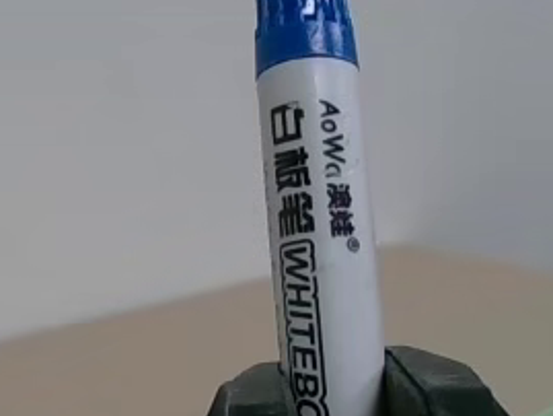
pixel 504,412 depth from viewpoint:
7.7 cm
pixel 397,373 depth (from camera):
8.8 cm
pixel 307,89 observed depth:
10.1 cm
